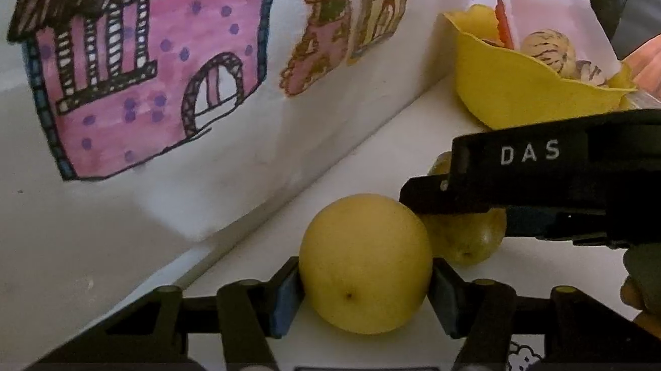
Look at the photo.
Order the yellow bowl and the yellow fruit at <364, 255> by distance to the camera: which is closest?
The yellow fruit.
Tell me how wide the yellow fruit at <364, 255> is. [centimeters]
Roughly 4.8 cm.
